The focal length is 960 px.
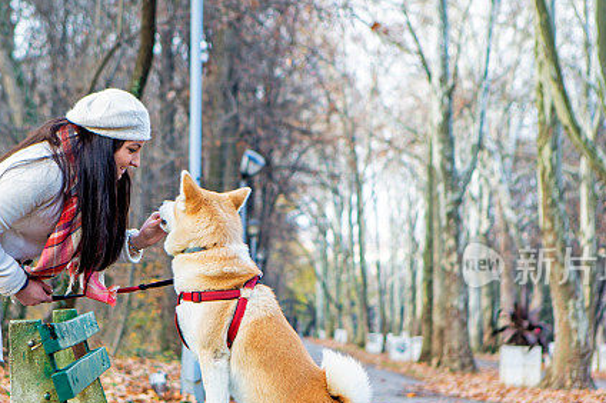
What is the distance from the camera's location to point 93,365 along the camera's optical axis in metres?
4.16

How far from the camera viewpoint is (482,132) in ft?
80.2

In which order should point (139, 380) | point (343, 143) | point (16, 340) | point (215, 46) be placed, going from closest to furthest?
point (16, 340) < point (139, 380) < point (215, 46) < point (343, 143)

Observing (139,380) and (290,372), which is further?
(139,380)

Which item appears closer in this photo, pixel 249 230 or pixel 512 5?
pixel 249 230

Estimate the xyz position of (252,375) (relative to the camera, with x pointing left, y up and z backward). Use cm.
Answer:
(22, -74, -405)

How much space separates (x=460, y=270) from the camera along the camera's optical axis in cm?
2152

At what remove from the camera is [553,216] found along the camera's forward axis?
55.9ft

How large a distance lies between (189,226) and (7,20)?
16506mm

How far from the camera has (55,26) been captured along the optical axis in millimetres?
20505

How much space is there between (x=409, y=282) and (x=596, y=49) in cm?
2849

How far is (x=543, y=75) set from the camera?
1653cm

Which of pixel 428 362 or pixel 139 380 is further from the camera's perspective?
pixel 428 362

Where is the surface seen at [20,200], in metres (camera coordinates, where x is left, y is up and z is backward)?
(1.11, 0.01, -3.67)

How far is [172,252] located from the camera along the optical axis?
14.5 feet

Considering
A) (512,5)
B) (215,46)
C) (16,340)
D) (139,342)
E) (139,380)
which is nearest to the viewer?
(16,340)

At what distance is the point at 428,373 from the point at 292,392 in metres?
18.3

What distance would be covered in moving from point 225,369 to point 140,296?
16.6 metres

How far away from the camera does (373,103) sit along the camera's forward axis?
106 ft

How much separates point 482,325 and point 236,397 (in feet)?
116

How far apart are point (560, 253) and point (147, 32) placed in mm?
8061

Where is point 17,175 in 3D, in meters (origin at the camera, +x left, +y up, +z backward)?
(1.12, 0.11, -3.70)

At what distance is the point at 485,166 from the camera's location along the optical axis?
32676 mm
